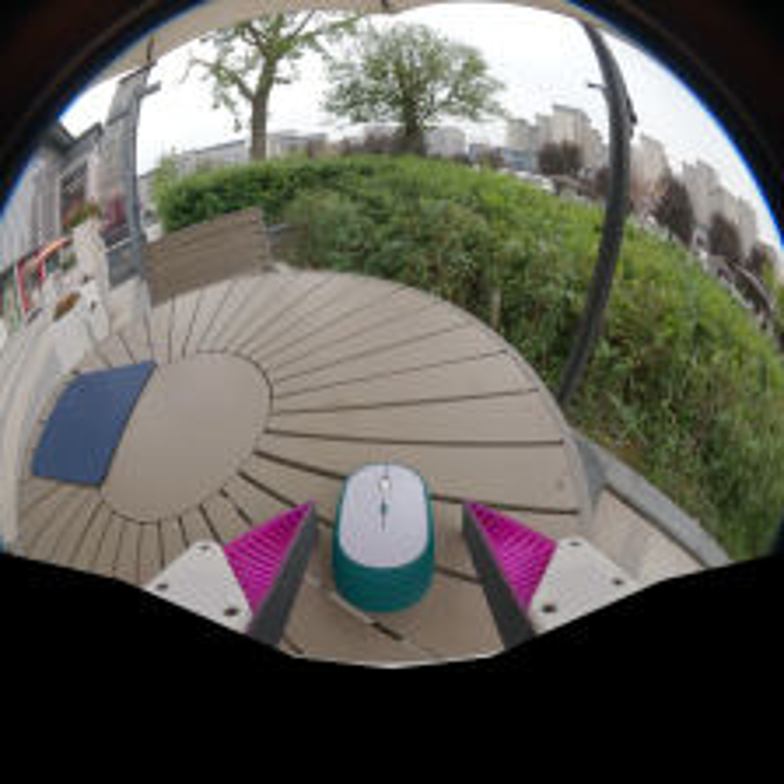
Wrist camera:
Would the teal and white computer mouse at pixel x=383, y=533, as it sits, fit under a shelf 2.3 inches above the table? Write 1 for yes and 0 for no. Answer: 1
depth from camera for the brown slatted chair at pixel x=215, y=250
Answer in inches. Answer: 32.9
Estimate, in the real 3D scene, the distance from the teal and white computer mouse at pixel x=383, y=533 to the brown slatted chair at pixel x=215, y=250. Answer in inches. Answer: 41.9
